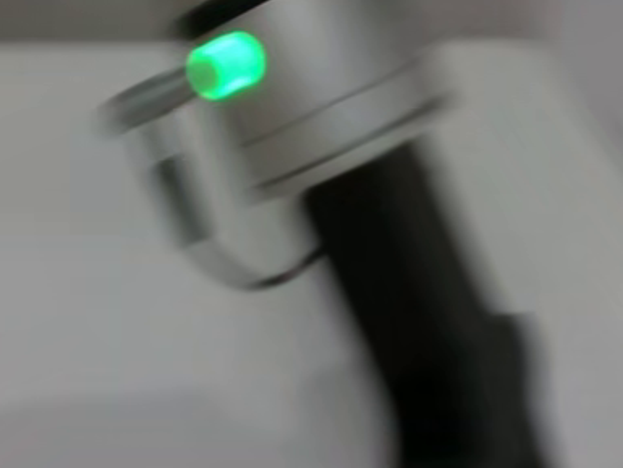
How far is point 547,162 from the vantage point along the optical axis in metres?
0.622

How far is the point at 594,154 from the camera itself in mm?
635

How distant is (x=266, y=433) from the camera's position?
43.9 cm

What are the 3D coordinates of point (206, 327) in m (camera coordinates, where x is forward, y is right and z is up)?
(0.484, -0.051, -0.045)

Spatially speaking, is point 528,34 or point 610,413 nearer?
point 610,413

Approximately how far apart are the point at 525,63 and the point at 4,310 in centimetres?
41.9

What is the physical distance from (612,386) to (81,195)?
0.300m

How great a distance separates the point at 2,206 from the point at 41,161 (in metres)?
0.044

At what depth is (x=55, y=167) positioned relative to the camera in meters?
0.570

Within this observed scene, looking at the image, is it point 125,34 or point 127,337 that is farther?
point 125,34

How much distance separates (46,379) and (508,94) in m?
0.383

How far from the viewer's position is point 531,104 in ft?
2.223

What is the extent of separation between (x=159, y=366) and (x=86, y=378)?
3.2cm

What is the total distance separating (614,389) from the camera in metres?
0.476

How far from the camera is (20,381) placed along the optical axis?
1.468 ft

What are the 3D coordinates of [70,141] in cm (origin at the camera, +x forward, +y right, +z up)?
(58.9, -14.1, 5.5)

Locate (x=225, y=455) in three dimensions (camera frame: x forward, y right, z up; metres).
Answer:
(0.428, -0.036, -0.094)

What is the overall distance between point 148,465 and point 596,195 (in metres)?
0.327

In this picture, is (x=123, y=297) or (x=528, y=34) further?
(x=528, y=34)

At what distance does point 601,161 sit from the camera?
2.064 ft

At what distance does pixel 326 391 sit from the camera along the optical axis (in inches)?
18.08
